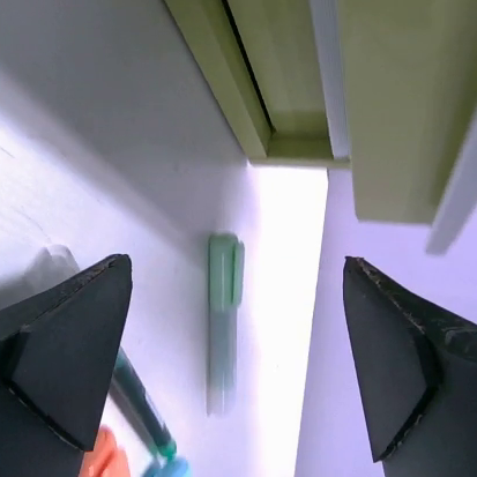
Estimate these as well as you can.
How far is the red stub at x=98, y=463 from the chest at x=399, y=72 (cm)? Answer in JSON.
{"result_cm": 17.2}
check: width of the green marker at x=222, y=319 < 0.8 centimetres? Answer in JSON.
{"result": false}
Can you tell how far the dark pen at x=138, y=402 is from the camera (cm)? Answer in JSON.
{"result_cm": 19.1}
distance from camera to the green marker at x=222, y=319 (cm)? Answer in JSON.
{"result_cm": 28.1}
